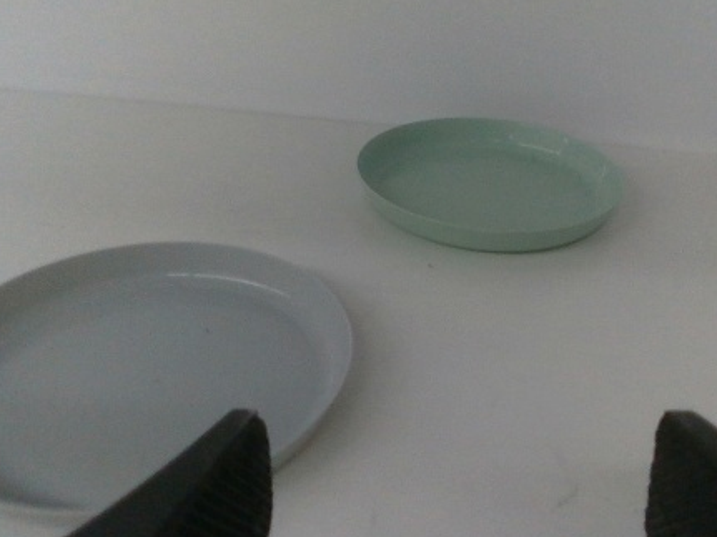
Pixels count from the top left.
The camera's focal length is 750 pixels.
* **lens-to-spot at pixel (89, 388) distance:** 34.7 cm
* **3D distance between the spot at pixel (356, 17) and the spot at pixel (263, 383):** 37.0 cm
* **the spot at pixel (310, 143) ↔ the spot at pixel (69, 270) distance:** 23.7 cm
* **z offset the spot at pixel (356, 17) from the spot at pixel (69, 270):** 20.6 cm
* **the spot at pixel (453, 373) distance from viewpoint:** 35.8 cm
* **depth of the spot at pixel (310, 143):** 59.1 cm
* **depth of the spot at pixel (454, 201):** 51.5 cm
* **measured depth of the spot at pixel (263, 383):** 34.8 cm
